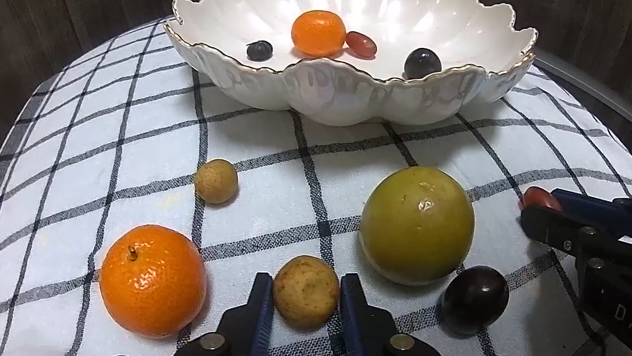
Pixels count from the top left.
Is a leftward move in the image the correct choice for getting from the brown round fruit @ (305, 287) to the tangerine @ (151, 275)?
yes
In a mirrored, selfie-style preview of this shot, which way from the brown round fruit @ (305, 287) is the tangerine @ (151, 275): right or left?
right
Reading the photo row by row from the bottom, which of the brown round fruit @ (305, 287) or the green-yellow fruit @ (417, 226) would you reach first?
the brown round fruit
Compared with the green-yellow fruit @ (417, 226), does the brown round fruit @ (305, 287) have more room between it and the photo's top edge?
yes
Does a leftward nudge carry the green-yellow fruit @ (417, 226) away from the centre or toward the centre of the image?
toward the centre
